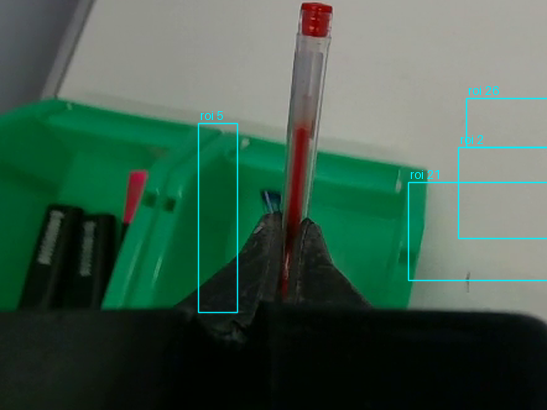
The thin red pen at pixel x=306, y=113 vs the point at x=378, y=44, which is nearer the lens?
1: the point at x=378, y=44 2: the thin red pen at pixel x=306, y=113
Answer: 2
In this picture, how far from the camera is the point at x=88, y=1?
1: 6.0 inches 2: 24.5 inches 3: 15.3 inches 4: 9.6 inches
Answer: 3
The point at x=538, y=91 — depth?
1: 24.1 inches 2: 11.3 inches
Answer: 2
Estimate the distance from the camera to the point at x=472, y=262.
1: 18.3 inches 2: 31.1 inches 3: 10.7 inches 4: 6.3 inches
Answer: 3
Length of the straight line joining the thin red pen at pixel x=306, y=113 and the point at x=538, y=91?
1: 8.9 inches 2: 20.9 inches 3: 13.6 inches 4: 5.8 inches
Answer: 1
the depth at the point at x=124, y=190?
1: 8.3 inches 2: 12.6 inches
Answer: 2
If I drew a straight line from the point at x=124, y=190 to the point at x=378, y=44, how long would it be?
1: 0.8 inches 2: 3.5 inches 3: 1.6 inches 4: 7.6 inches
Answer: 4
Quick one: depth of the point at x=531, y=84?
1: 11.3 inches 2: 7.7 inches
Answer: 1
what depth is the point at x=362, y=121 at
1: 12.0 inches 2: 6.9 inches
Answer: 1
